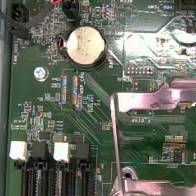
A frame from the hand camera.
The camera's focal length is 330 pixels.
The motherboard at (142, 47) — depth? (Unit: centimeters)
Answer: ~17.6 centimeters
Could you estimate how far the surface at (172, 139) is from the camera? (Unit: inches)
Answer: ~6.5 inches
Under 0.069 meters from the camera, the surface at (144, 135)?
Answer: no
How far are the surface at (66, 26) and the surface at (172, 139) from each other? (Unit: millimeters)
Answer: ~83 millimeters
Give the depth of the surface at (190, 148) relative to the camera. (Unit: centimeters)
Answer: ~16.4 centimeters
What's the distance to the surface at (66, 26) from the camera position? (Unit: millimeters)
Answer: ~185 millimeters
